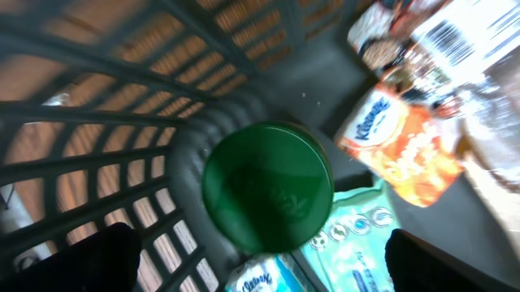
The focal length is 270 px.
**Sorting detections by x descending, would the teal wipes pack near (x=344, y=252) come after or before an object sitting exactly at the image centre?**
before

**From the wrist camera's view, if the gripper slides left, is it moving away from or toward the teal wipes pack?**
away from

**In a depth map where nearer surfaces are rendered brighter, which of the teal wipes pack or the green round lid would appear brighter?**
the green round lid

